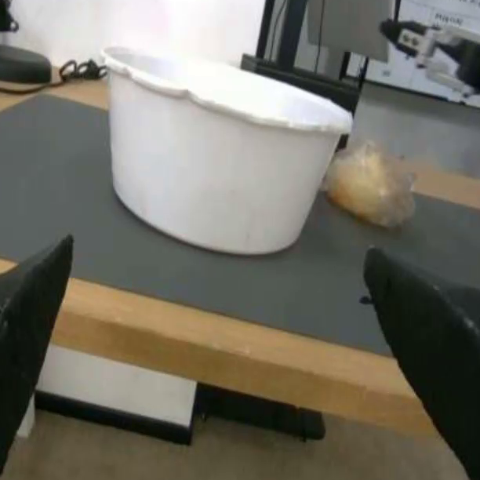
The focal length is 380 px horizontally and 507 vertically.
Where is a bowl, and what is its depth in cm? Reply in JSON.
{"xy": [220, 149], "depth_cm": 27.3}
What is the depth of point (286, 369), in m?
0.238
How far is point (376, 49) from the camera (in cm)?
165.8
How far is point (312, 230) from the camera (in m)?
0.396
